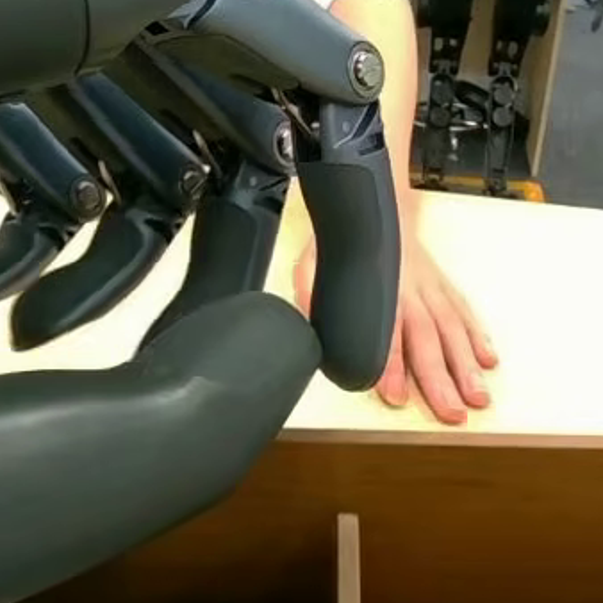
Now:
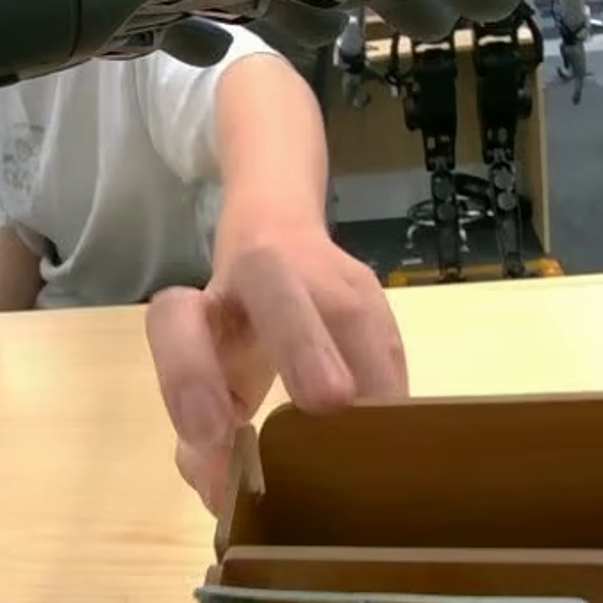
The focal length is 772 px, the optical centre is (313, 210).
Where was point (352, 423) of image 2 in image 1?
moved
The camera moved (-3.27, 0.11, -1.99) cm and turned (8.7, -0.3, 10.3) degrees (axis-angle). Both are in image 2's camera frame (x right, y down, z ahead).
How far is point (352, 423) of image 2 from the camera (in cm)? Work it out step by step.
Same point in image 1: it moved, so can't triangulate
Estimated depth: about 17.0 cm
